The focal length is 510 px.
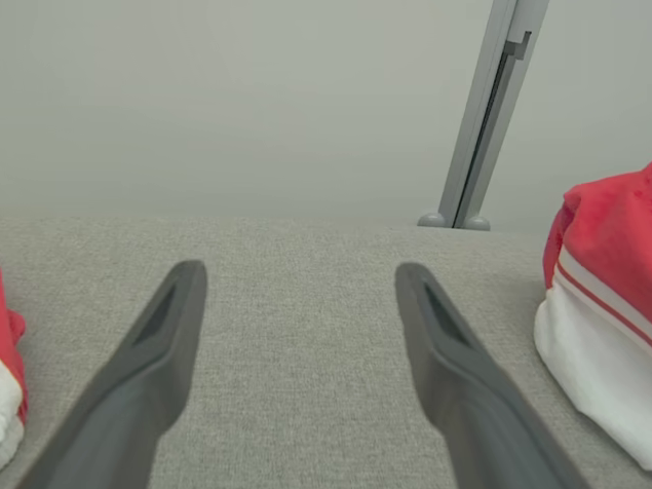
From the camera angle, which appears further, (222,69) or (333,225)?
(222,69)

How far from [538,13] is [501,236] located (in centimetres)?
36.6

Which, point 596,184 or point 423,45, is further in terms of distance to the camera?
point 423,45

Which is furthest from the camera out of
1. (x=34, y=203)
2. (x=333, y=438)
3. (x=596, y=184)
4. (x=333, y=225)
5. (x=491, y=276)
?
(x=34, y=203)

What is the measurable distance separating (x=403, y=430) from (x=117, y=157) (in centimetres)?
60.5

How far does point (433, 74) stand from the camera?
0.67 metres

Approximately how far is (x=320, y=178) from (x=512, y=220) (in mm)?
311

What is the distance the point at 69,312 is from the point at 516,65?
0.62 meters

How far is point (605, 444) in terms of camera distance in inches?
9.48

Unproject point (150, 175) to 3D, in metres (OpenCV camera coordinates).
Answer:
(-0.251, -0.099, 0.715)

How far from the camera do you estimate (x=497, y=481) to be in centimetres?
6.5

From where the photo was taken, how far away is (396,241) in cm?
41.2

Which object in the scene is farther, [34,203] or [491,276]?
[34,203]

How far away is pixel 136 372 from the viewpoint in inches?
2.98

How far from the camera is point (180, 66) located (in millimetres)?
642

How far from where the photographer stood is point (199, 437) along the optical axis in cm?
22.0

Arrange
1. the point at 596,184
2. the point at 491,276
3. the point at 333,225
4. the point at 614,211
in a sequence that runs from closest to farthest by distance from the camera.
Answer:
the point at 614,211 → the point at 596,184 → the point at 491,276 → the point at 333,225

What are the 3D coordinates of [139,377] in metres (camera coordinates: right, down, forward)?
(-0.028, 0.020, 0.075)

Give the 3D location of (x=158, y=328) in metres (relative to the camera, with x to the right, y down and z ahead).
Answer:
(-0.029, 0.014, 0.086)

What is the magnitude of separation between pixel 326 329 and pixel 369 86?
462 millimetres

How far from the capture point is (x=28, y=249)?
34.8 centimetres

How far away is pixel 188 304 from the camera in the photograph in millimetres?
91

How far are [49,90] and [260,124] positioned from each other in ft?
0.91
